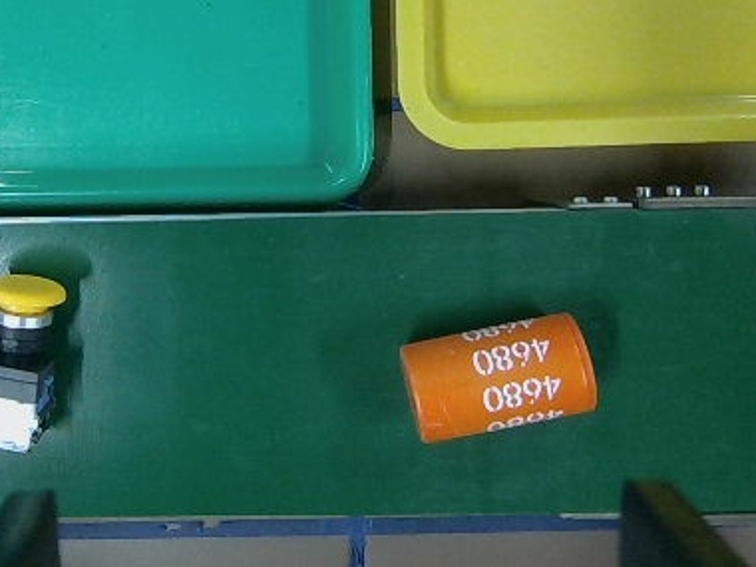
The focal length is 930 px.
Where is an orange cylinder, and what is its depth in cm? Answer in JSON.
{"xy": [514, 373], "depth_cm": 43.3}
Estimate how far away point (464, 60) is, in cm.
51.4
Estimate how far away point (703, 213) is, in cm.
44.8
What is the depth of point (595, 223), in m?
0.450
